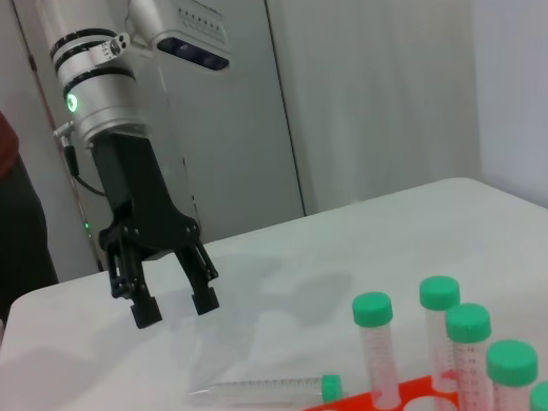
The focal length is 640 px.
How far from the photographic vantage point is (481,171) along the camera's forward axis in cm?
86.7

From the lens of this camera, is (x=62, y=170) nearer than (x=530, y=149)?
No

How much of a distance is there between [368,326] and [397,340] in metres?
0.188

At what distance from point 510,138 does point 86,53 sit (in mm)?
521

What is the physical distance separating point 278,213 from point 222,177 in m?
0.242

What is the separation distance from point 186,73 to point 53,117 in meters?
0.426

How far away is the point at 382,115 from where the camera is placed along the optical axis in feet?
4.863

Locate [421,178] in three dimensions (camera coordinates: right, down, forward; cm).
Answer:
(32.1, -5.9, 138.7)

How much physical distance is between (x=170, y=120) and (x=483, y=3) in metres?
1.410

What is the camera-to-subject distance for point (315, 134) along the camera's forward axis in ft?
6.319

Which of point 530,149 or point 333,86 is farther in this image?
point 333,86

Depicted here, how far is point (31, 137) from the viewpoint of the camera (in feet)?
6.512

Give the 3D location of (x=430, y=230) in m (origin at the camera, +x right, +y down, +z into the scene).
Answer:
(0.180, 0.028, 0.728)

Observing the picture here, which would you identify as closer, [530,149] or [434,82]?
[530,149]

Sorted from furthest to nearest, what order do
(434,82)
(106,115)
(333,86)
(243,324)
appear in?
(333,86) → (434,82) → (243,324) → (106,115)

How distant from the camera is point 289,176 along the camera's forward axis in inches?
86.80

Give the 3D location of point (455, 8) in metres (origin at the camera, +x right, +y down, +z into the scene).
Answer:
(0.312, -0.337, 1.107)

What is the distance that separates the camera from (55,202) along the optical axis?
6.742 ft

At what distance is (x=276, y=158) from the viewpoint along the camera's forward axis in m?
2.174

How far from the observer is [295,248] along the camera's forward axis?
2.428ft

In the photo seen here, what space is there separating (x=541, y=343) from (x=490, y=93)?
0.395 meters

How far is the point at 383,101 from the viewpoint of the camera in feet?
4.784

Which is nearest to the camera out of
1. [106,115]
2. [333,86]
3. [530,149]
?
[106,115]
